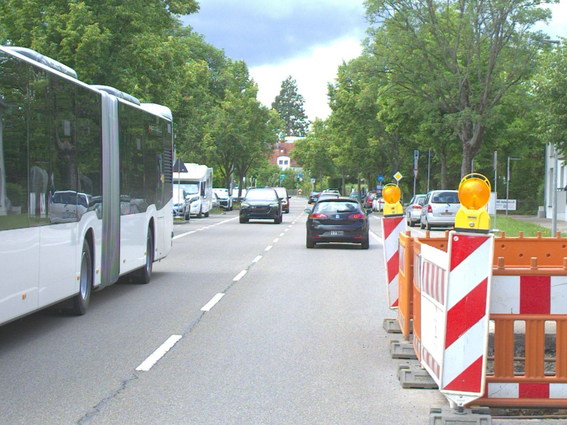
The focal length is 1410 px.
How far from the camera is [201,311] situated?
18.4 m

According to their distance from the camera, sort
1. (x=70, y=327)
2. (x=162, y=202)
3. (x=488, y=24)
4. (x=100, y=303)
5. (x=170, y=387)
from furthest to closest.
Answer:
(x=488, y=24), (x=162, y=202), (x=100, y=303), (x=70, y=327), (x=170, y=387)

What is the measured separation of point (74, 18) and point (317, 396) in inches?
1532

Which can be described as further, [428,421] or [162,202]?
[162,202]

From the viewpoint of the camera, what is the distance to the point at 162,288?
22.2m

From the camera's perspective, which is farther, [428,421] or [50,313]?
[50,313]

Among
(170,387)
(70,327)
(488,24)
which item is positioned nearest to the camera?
(170,387)

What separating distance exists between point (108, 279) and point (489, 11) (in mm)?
57142

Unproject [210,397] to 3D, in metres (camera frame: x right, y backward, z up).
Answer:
(-0.56, -10.77, -1.40)

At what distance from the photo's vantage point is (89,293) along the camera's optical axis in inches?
652

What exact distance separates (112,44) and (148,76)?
91.6 inches

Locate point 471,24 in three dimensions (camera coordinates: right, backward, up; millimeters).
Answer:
(9814, -73574, 9754)

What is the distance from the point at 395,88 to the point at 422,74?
30.7 ft

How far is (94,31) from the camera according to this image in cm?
4783

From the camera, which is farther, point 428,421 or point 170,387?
point 170,387

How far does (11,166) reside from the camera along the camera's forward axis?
16.9 meters

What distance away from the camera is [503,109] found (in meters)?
70.6

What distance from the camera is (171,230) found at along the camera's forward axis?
24296mm

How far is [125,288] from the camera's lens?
22.0 m

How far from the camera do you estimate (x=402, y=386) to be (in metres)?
11.4

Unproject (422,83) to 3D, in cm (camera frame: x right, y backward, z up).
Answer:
(690, -6988, 640)

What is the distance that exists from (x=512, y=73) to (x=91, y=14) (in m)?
26.4

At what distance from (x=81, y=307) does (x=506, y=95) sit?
5956 centimetres
